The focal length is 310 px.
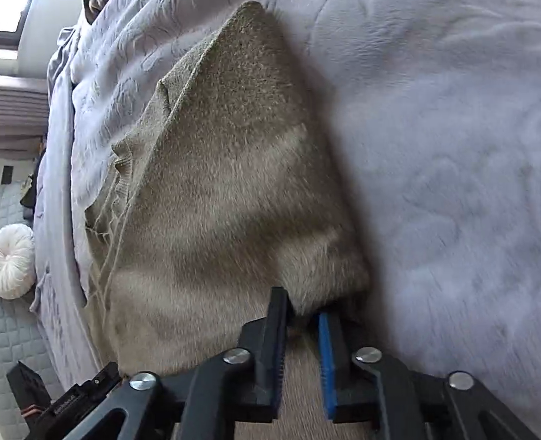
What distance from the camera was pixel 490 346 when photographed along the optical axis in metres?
0.066

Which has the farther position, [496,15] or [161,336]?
[161,336]

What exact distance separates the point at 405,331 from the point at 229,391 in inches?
2.31

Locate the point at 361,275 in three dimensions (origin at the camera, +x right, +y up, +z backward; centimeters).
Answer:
(2.9, -1.8, -9.5)

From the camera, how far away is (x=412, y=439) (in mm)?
45

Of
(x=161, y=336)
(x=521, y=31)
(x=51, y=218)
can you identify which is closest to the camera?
(x=521, y=31)

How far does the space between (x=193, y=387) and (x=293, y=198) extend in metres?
0.069

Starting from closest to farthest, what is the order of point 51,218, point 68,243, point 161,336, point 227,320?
point 227,320 < point 161,336 < point 68,243 < point 51,218

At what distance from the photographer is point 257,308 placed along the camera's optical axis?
0.417 feet

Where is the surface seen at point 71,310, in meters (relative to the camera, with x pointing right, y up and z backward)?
(-0.425, -0.188, -0.528)

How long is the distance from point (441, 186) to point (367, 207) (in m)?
0.027

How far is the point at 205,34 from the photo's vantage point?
0.551 ft

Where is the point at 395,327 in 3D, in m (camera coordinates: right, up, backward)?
(0.041, -0.036, -0.091)

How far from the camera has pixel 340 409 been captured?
6.3 centimetres

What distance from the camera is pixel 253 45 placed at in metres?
0.120

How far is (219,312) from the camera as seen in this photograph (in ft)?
0.473

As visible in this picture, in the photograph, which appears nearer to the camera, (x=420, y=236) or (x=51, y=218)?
(x=420, y=236)

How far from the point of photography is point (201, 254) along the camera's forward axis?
148 millimetres

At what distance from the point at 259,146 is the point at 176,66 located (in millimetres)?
109

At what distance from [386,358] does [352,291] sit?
2.7 cm

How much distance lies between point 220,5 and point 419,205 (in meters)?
0.166

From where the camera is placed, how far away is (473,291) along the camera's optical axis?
7.2 centimetres
